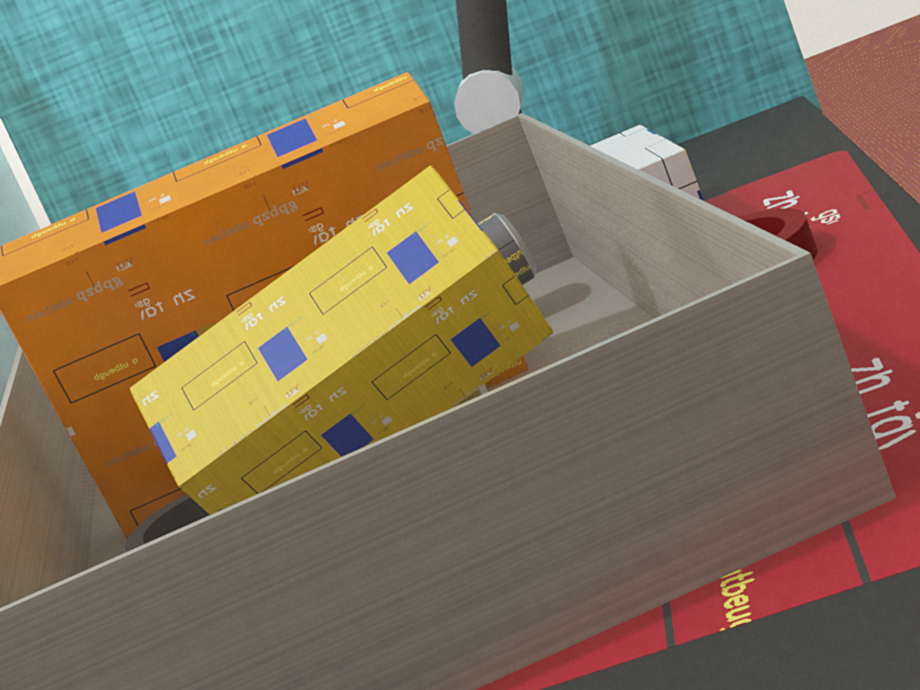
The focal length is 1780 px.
<question>Kindly provide the distance between the point at <833, 662> and the box at <342, 349>. Measure in cm. A rough figure will do.</question>
<answer>28 cm</answer>
<question>Depth estimate for the point at <327, 191>, please. Measure in cm. A rough figure will do.</question>
<answer>105 cm</answer>
<question>Guess how far the box at <342, 349> is from the lens. Measure in cm. A rough figure will do.</question>
<answer>83 cm</answer>
<question>Where along the depth axis is the point at <640, 662>, counting from the camera, in cm? A rough figure will do.</question>
<answer>74 cm</answer>
<question>Which has the lower depth value, the point at <213, 71> or the point at <233, 631>?</question>
<answer>the point at <233, 631></answer>
<question>Is it the point at <833, 662> or the point at <220, 489> that's closer to the camera?</question>
<answer>the point at <833, 662></answer>
<question>Estimate the distance between the camera and the point at <880, 685>. Measure in cm. A rough figure will do.</question>
<answer>65 cm</answer>
<question>How much distance lies between the point at <327, 191> and the point at <233, 631>, point to point, in cm? A rough figure will do.</question>
<answer>37 cm</answer>
